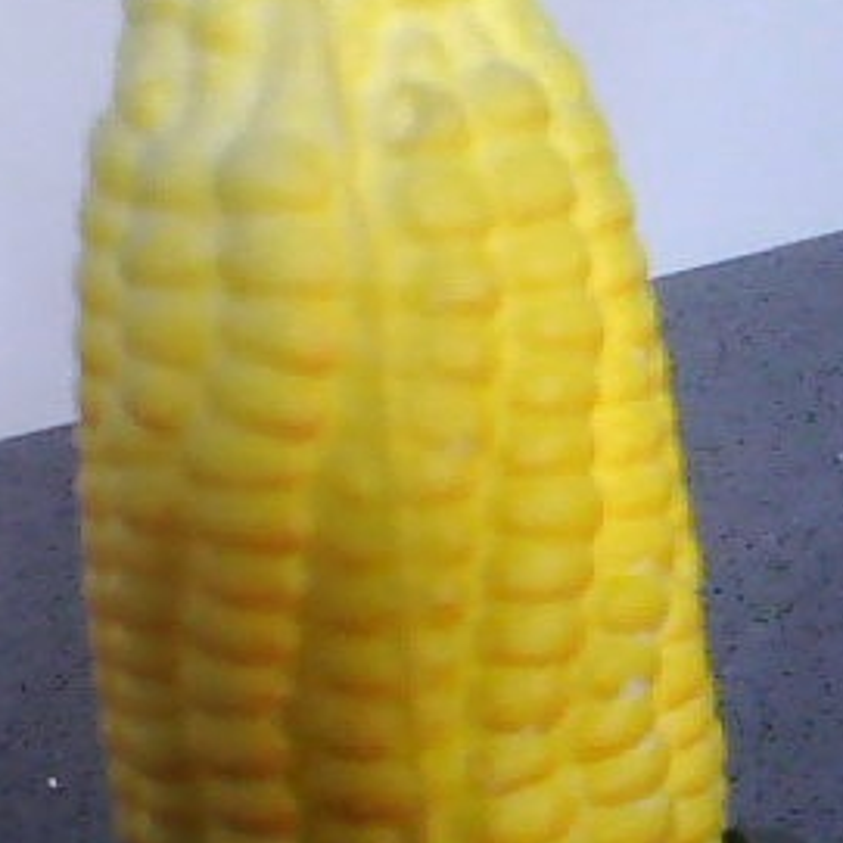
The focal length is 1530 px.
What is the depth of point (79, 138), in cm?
46.6
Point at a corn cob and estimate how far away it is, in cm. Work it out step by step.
Location: (396, 626)
Endpoints: (99, 664), (698, 594)
Span in the image = sqrt((698 - 99)^2 + (664 - 594)^2) = 603 px
True span: about 3.9 cm
Depth = focal length * true span / span in the image = 1530 * 3.9 / 603 = 9.9 cm
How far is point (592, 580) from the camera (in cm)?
9.3
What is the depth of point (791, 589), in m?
0.520
